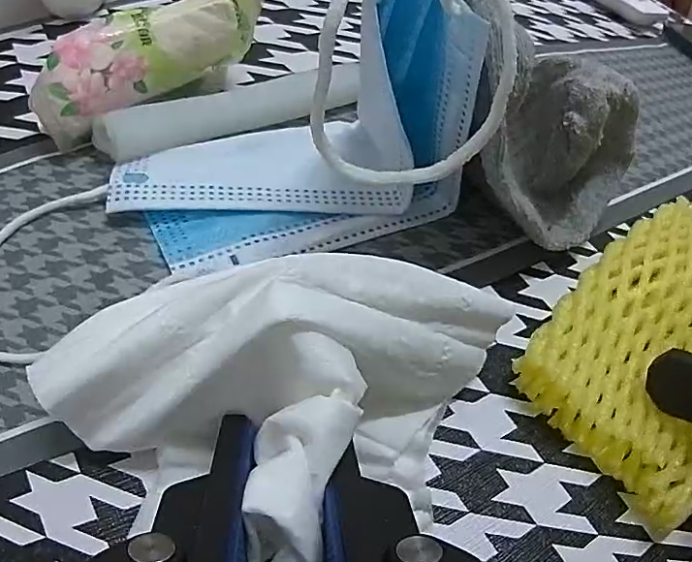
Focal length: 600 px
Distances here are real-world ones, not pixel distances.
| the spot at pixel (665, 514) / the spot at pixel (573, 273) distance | 84 millimetres |
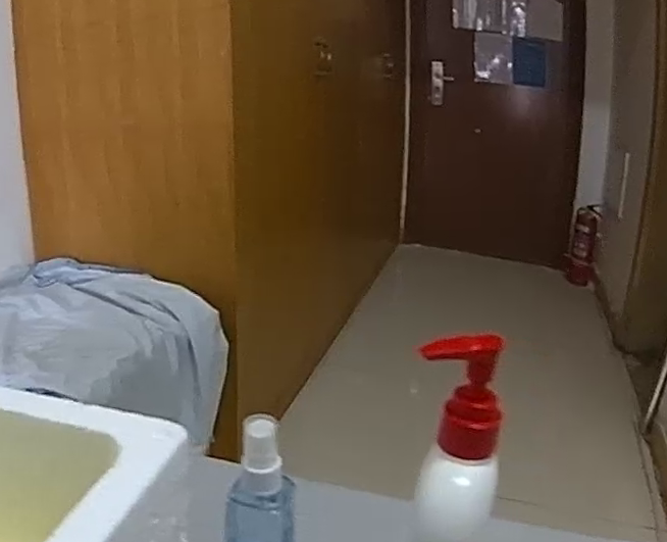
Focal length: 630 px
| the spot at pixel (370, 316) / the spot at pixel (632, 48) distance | 1900 millimetres |
